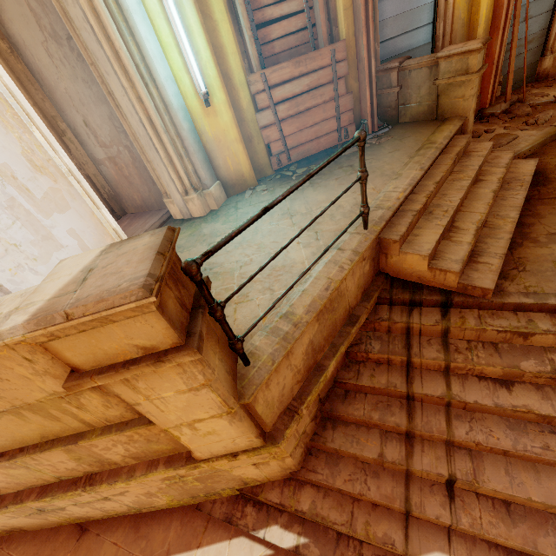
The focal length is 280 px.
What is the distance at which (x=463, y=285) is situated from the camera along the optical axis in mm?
2861

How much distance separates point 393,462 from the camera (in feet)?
8.89

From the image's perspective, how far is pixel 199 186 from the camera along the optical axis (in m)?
4.46

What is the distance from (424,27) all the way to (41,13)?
5978 millimetres

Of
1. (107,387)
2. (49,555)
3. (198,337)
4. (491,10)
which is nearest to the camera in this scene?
(198,337)

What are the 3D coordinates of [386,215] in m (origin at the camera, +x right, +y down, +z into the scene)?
(1.22, -0.71, 3.14)

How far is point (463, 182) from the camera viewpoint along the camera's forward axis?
12.2ft

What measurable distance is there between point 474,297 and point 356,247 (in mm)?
1316

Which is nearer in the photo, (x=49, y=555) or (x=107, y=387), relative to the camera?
(x=107, y=387)

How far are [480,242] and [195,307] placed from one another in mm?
3275

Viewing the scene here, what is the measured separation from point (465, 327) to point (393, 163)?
2580 mm

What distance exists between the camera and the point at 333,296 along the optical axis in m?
2.64

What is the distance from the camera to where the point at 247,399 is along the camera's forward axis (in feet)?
6.38

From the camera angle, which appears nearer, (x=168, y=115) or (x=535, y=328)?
(x=535, y=328)

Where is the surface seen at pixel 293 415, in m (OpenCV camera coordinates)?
(0.13, 1.20, 2.43)

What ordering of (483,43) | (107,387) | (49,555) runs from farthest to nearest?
(483,43), (49,555), (107,387)

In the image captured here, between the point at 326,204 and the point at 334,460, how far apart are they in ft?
10.1

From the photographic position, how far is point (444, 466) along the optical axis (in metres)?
2.59

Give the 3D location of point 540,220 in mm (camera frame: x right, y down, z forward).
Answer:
(3214, -707, 3400)

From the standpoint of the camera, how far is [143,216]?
5305 mm

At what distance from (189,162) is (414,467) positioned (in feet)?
15.5

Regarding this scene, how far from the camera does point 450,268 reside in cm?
286

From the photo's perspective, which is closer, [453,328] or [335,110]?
[453,328]
